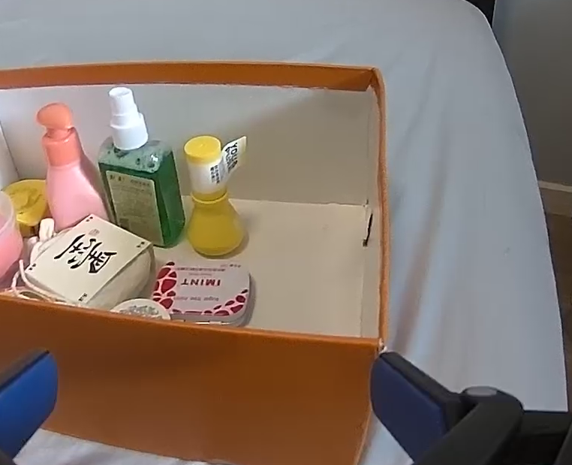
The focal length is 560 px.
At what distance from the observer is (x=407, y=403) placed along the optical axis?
0.355ft

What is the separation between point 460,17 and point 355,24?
0.170 m

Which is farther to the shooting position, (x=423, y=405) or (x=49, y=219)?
(x=49, y=219)

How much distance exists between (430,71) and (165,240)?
374 mm

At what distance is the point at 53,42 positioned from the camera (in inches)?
26.94

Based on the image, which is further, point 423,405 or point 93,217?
point 93,217

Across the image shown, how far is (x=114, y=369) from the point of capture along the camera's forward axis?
9.08 inches

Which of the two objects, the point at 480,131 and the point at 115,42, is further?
the point at 115,42

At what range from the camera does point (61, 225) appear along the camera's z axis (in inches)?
15.20

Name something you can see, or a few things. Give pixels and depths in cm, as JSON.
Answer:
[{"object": "orange box", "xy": [211, 394], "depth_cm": 23.1}, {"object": "pink pump bottle", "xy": [68, 176], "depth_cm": 37.7}, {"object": "yellow bottle", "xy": [215, 206], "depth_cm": 37.0}, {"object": "red mint tin", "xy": [203, 293], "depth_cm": 34.7}, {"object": "white card box", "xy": [91, 263], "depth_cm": 35.2}, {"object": "green spray bottle", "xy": [143, 184], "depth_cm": 36.5}]

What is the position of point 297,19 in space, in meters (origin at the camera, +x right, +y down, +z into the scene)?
(0.020, -0.278, 0.705)

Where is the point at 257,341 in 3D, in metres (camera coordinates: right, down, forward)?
(-0.010, 0.039, 0.202)

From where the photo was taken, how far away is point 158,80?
367mm

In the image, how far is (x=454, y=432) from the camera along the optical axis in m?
0.079

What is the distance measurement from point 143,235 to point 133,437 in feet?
0.553

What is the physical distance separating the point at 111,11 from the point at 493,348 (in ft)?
2.282

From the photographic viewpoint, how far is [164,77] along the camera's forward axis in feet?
1.198

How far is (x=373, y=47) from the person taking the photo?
2.123 ft
